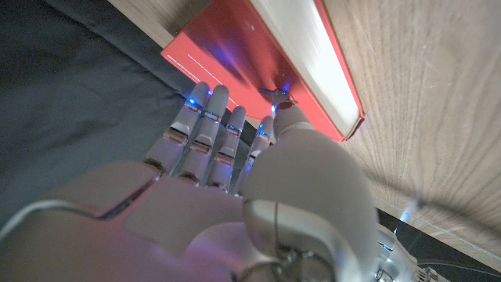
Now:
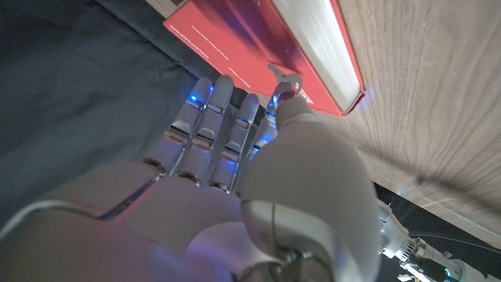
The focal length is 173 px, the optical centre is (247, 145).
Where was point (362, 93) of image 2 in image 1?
[362, 117]
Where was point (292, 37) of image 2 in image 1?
[288, 62]
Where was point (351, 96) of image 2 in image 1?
[351, 121]
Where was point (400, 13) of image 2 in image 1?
[398, 37]
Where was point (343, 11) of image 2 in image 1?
[338, 37]
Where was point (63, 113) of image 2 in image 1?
[54, 141]
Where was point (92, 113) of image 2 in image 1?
[85, 141]
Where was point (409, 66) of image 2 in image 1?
[410, 89]
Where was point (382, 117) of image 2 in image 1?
[384, 142]
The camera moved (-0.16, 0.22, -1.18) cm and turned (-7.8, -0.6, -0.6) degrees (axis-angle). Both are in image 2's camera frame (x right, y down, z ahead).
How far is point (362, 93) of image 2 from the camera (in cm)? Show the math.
Match in image 1: (362, 117)
Lens distortion: small
Without the rotation = (362, 117) rotated by (7.8, 0.6, 0.6) degrees = (369, 93)
Disparity in x = 369 - 362 = 7 px, too small to triangulate
Estimated depth ~ 18.6 cm
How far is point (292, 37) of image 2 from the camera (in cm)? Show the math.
Match in image 1: (288, 62)
Lens distortion: small, but non-square pixels can throw off triangulation
Estimated depth ~ 11.7 cm
